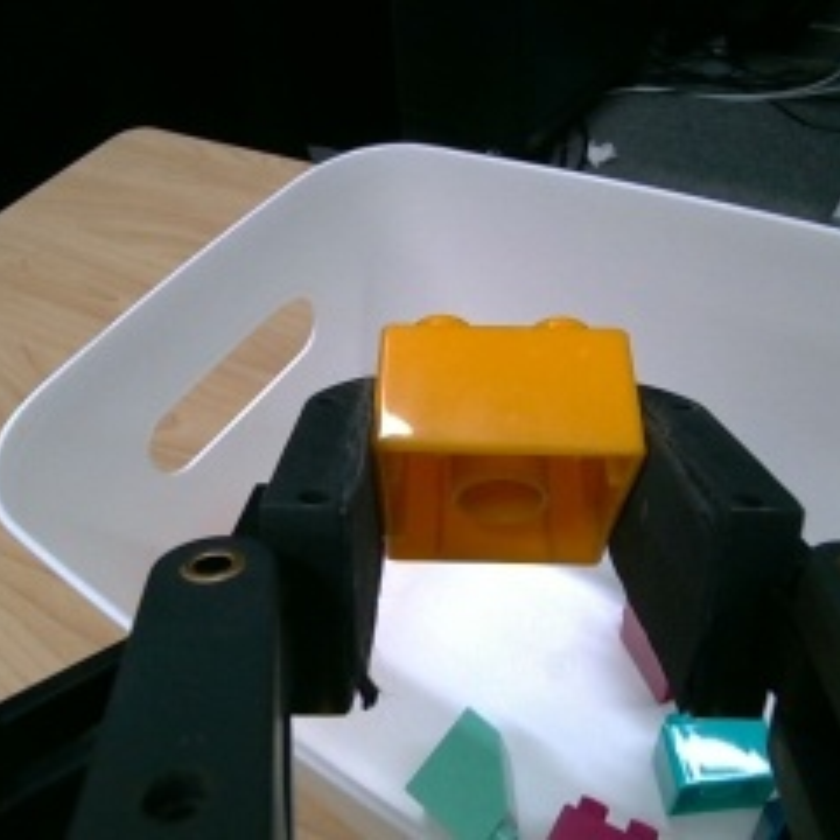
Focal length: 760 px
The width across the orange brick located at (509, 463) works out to 3.2 centimetres.
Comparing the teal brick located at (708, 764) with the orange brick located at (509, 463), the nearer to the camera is the orange brick.
